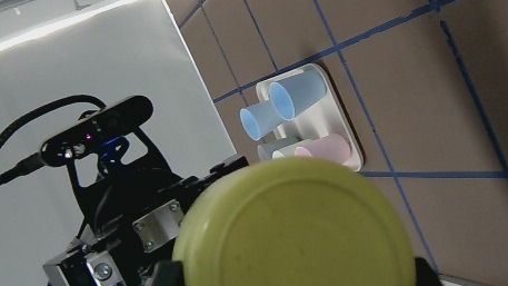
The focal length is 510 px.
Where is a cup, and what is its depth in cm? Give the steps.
Pixel: (296, 92)
Edges: (273, 106), (320, 76)
Size in pixels = √((320 − 273)² + (106 − 76)²) = 56 px
Real size ≈ 10.3 cm
Depth = focal length × real size / size in pixels = 510 × 10.3 / 56 = 93.8 cm
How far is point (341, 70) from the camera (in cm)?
89.0
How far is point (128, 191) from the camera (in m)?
0.336
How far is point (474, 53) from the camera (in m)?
0.630
